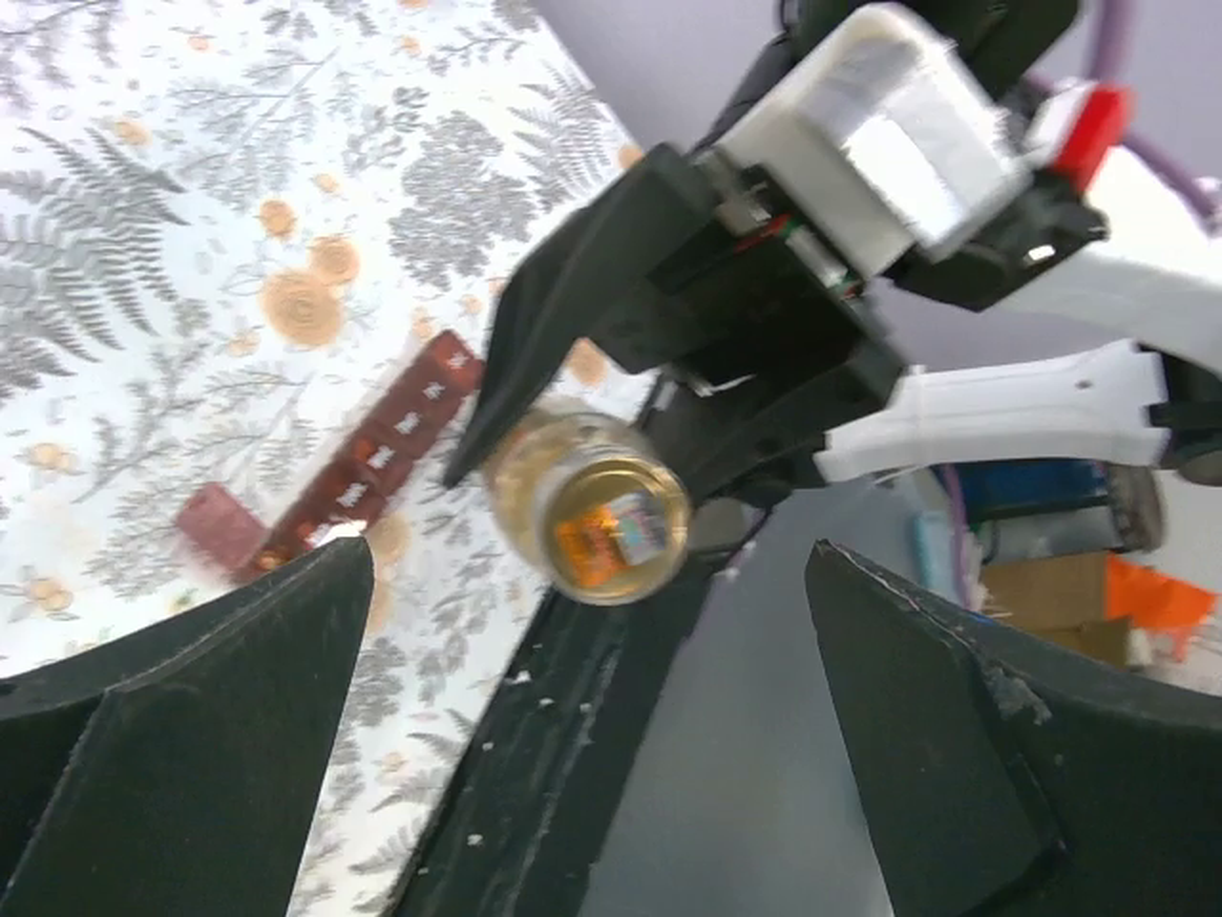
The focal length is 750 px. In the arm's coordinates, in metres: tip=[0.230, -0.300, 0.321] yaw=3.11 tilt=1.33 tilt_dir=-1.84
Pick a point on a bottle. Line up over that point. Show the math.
Bottle: pixel (587, 505)
Spot straight below the gripper: (164, 659)
Gap right in the image ≈ 0.019 m
Gap up in the image ≈ 0.020 m
Image right, in the arm's axes = (cos(yaw), sin(yaw)) = (cos(3.11), sin(3.11)) = (-1.000, 0.032)
Image up, in the arm's axes = (-sin(yaw), cos(yaw)) = (-0.032, -1.000)
Move = gap right × image right + gap up × image up = 0.019 × (-1.000, 0.032) + 0.020 × (-0.032, -1.000) = (-0.020, -0.019) m
New position = tip + move = (0.230, -0.300) + (-0.020, -0.019) = (0.210, -0.319) m
Length of the move = √((-0.020)² + (-0.019)²) = 0.028 m
Lined up before the move (within 0.02 m)? 0.028 ≥ 0.02, so no
